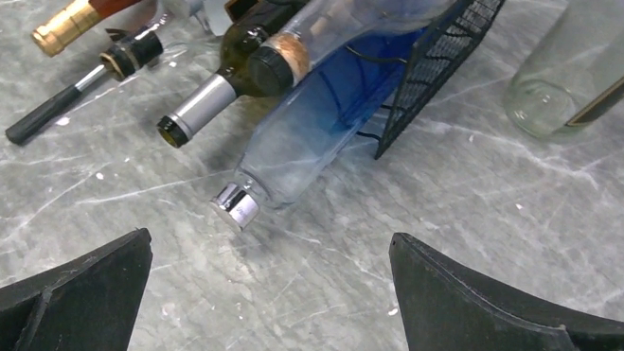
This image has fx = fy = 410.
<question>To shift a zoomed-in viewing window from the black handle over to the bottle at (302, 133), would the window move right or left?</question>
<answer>Right.</answer>
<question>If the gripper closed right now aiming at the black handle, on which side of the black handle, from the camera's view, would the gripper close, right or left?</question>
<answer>Right.</answer>
